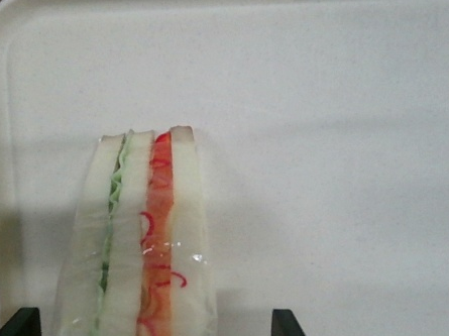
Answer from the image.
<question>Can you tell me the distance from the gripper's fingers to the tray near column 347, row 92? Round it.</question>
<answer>0.14 m</answer>
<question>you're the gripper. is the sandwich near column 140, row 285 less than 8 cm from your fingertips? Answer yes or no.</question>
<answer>Yes</answer>
